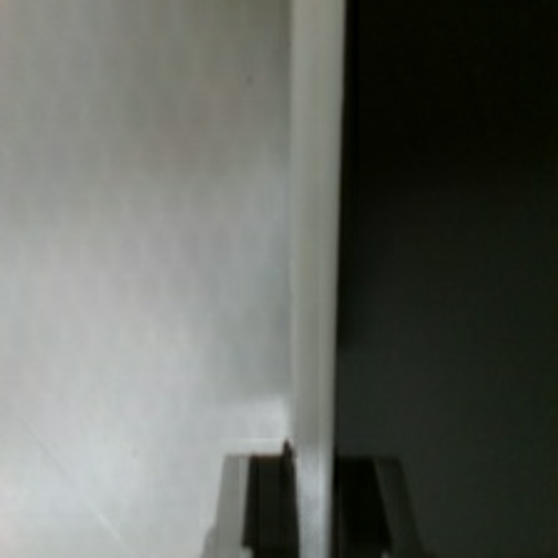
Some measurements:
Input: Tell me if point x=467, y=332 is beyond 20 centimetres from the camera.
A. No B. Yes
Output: A
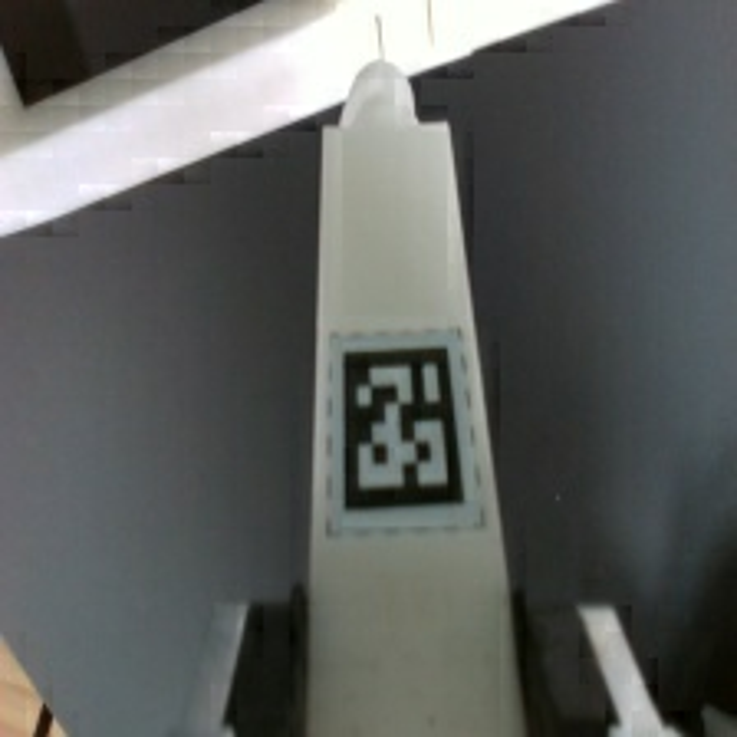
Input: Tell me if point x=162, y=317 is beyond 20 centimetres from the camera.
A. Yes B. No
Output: A
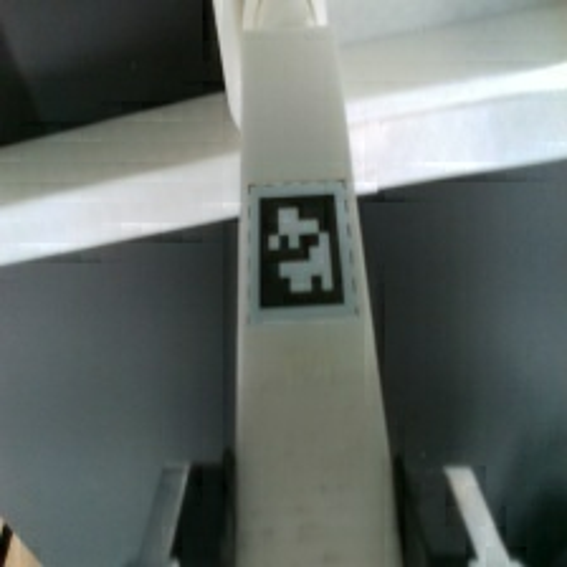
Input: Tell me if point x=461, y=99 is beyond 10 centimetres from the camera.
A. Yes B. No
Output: A
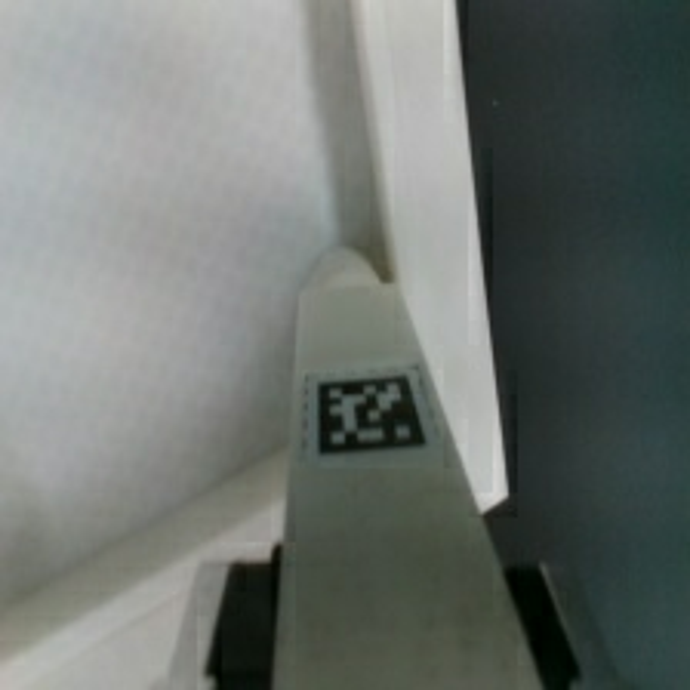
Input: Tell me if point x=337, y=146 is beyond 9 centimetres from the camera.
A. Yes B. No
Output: A
